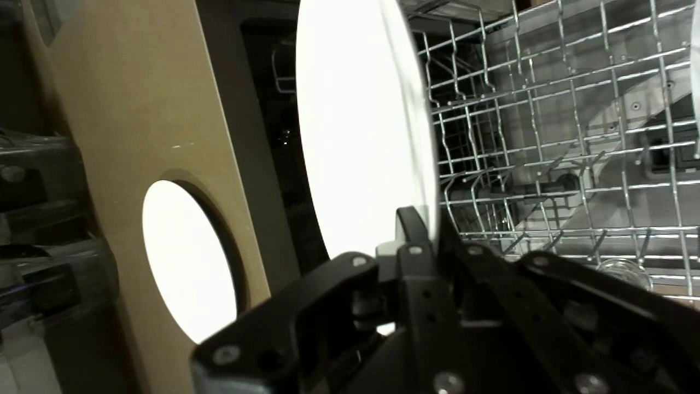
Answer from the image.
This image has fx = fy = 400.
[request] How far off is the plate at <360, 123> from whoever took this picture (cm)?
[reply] Maybe 23.4 centimetres.
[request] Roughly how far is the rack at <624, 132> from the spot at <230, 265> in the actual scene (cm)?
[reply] They're about 45.4 centimetres apart.
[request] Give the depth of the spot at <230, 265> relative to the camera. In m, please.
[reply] Roughly 0.382 metres from the viewpoint.
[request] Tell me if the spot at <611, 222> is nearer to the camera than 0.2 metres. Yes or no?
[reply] no
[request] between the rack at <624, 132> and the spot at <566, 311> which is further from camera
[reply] Farther: the rack at <624, 132>
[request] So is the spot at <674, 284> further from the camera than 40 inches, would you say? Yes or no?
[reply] no
